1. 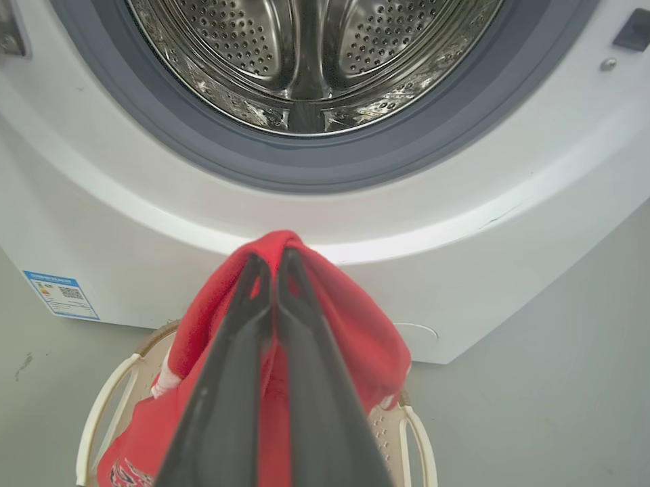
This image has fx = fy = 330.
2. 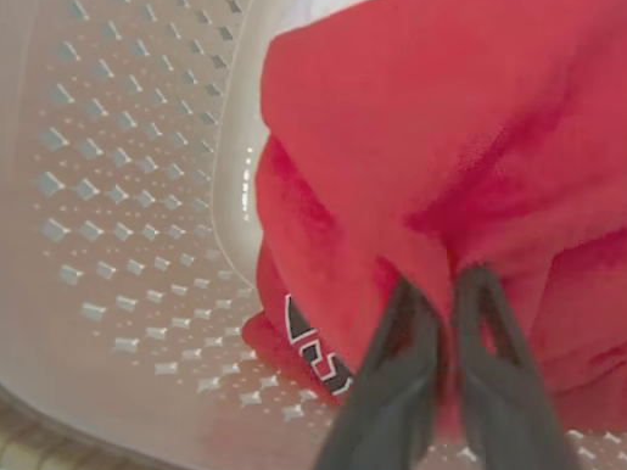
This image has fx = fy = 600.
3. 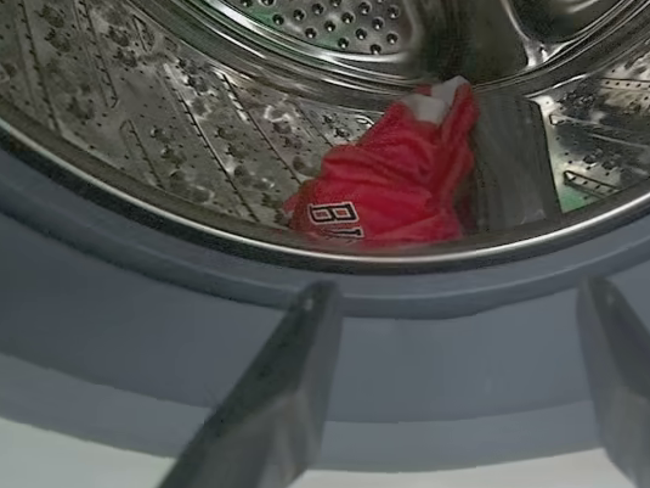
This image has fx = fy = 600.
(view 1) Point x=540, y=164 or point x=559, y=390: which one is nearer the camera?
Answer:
point x=540, y=164
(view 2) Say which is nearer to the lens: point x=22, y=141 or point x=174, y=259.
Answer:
point x=22, y=141
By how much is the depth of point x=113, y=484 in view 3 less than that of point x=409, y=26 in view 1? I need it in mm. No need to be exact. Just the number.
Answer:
317
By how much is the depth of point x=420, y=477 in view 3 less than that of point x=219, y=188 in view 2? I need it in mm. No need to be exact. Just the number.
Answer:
72
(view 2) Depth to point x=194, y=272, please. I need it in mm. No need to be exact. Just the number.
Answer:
241
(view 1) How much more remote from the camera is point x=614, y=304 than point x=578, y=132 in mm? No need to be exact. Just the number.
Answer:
489
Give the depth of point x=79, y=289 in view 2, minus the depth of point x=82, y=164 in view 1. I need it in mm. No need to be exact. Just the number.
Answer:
-64
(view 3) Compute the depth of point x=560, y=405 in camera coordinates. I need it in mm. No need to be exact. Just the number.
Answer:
167
